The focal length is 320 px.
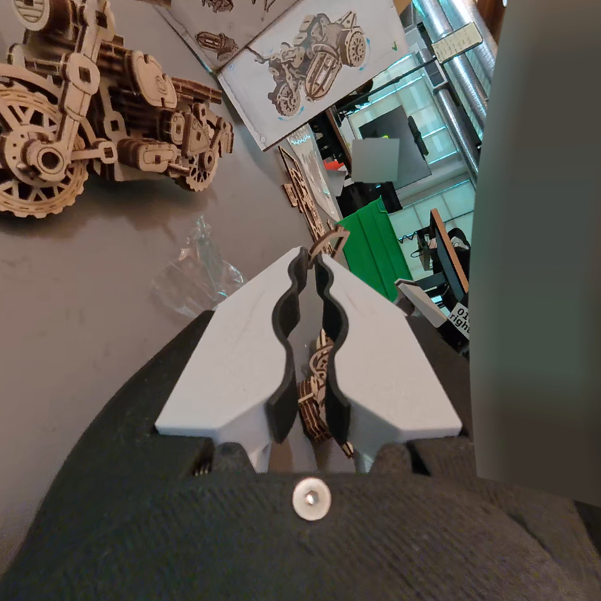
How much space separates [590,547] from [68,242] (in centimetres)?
14.9

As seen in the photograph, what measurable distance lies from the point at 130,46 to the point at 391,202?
3381 mm

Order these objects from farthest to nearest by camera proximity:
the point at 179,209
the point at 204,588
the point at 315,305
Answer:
the point at 315,305, the point at 179,209, the point at 204,588

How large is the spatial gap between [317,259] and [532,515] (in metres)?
0.09

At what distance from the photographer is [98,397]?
10.3 cm

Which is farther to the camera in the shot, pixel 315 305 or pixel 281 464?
pixel 315 305

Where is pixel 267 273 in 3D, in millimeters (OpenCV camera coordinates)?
(-11, -10, 114)

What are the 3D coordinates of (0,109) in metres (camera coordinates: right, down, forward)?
(-0.072, -0.046, 0.078)

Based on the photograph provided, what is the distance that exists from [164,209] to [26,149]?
7.7 centimetres

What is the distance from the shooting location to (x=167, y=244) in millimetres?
154

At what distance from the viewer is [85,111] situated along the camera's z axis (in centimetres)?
9.1

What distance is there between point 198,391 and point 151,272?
3.27 inches

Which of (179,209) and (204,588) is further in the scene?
(179,209)

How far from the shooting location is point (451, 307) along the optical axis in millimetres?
2334

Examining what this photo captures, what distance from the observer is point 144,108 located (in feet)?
0.36

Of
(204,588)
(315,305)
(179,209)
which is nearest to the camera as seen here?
(204,588)

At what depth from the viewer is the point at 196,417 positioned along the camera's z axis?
0.07 metres

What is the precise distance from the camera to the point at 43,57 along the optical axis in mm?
89

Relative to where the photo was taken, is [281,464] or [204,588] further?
[281,464]

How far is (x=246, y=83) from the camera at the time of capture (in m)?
0.28

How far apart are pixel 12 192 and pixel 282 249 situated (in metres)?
0.22

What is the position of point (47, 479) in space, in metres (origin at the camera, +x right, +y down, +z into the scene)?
(-0.062, 0.044, 0.085)

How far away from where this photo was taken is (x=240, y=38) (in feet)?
0.87
